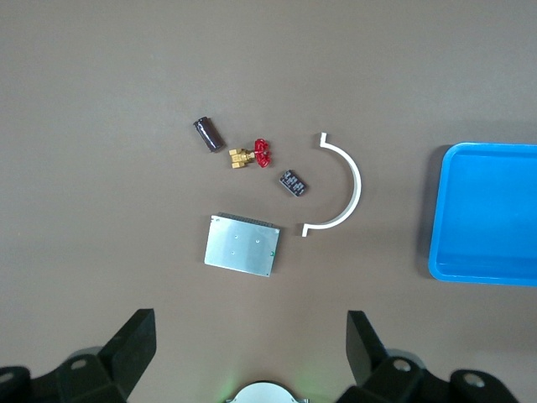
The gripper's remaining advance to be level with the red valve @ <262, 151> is 42.6cm.
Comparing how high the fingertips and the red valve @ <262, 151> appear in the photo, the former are lower.
